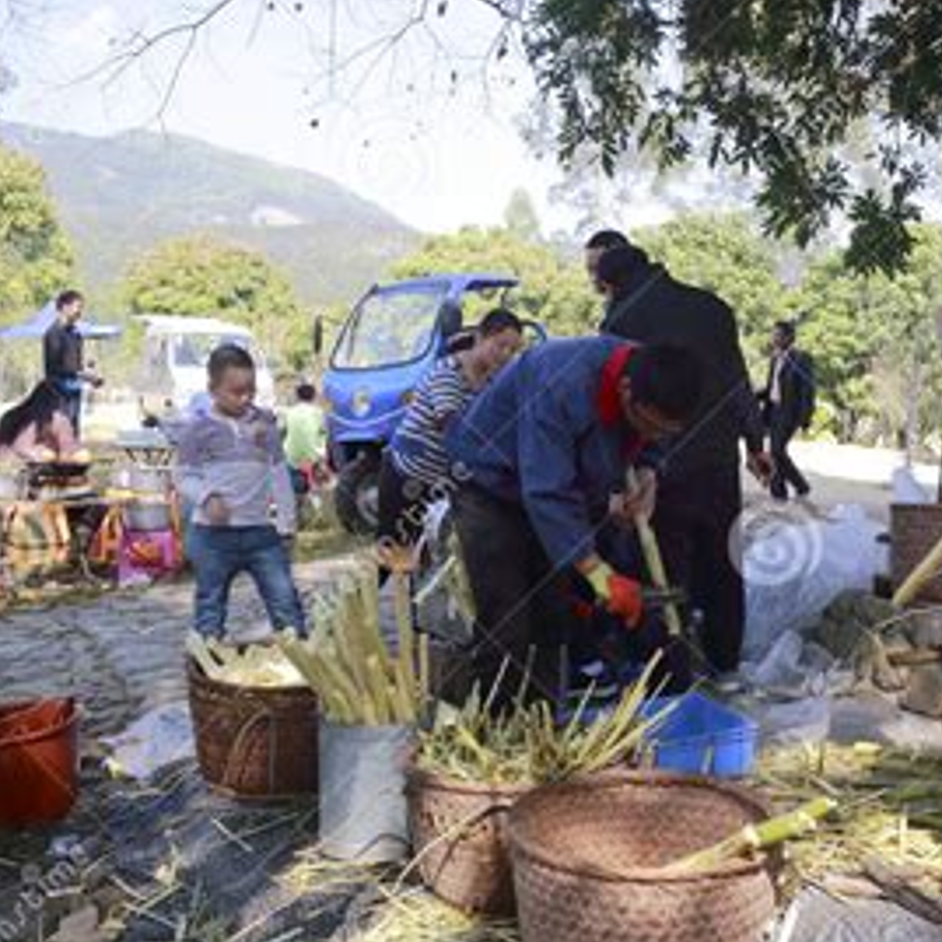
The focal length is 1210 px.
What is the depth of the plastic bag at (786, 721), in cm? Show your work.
Endpoints: (752, 719), (832, 711)
Physical span ~ 31.2 cm
Span in the image = sqrt((832 - 752)**2 + (719 - 711)**2) = 80 px
Distance from the camera = focal length * physical span / span in the image = 1210 * 31.2 / 80 = 471.9 cm
